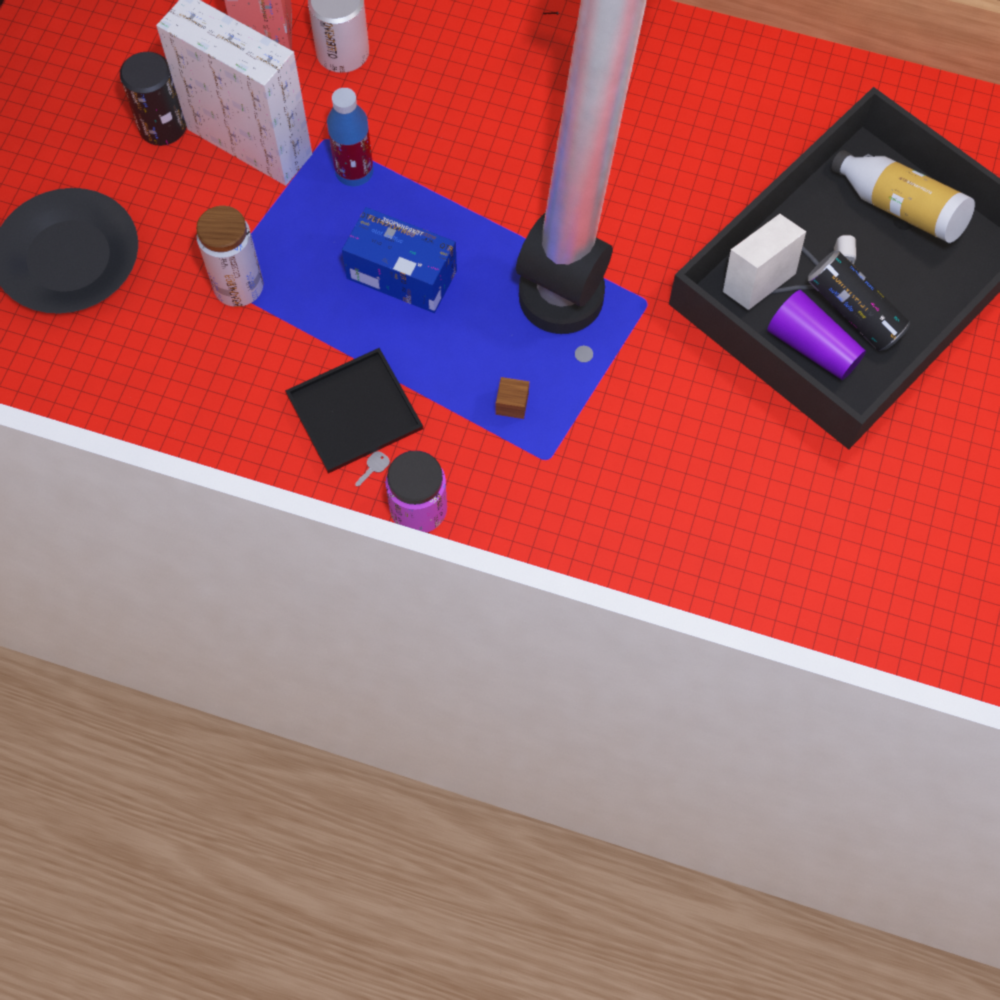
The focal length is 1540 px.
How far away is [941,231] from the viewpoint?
194.3cm

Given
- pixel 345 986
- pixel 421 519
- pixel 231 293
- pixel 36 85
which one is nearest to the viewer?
pixel 421 519

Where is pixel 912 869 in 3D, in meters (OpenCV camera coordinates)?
(0.520, 0.466, 1.940)

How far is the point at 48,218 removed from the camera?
2034 mm

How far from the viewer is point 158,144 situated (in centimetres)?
208.1

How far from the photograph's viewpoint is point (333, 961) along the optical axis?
2322 millimetres

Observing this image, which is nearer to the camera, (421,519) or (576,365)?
(421,519)

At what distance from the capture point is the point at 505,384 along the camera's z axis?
1909 mm

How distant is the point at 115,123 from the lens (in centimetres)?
210.2

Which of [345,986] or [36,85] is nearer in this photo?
[36,85]

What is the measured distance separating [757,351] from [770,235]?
152 millimetres

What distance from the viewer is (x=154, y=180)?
2.067 m

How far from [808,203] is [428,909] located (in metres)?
1.186

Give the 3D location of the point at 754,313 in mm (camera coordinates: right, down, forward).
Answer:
(329, -241, 1990)

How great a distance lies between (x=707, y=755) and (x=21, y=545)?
86.5 centimetres

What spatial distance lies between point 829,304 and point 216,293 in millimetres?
792

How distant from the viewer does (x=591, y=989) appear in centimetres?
230.8

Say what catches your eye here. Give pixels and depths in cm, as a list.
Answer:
- can (339, 33): 205.7 cm
- plate (66, 250): 202.0 cm
